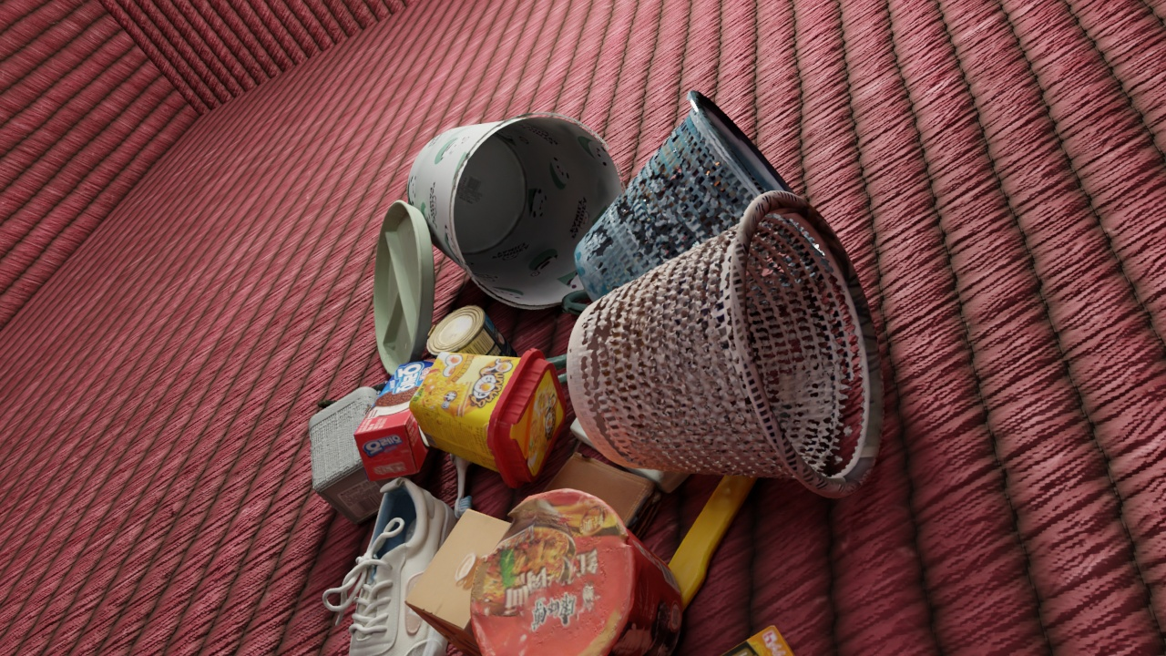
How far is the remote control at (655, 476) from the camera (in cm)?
79.2
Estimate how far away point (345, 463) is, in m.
0.891
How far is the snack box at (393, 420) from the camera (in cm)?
91.2
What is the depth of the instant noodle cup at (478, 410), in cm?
83.7
